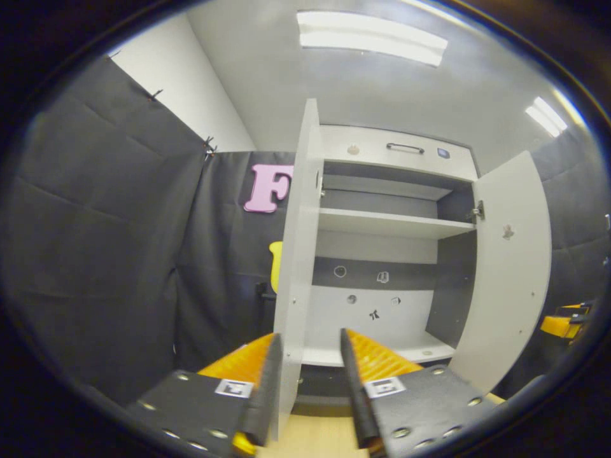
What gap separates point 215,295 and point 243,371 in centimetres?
63.0

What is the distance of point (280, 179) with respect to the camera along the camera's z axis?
0.629 meters

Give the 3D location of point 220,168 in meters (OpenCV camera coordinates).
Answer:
(-0.304, -0.247, 0.655)

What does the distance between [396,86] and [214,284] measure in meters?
1.448

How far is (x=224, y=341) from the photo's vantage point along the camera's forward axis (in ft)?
1.926

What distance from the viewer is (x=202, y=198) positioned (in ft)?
2.123

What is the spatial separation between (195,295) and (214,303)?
0.080 meters

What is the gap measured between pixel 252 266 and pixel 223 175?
14.48 inches

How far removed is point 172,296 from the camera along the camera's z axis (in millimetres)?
613

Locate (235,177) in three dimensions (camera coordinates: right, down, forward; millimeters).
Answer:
(-241, -202, 647)

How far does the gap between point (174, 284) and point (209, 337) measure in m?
0.262

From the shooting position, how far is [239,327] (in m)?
0.593

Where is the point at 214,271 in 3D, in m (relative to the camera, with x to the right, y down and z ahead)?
(-0.303, 0.162, 0.618)

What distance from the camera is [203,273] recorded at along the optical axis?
2.030 feet

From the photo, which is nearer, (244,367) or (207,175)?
(244,367)

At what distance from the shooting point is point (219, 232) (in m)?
0.628

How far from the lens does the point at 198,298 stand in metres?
0.608

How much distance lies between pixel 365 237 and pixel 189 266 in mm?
588

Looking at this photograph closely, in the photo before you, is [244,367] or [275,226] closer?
[244,367]

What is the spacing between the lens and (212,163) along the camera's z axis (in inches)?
25.93
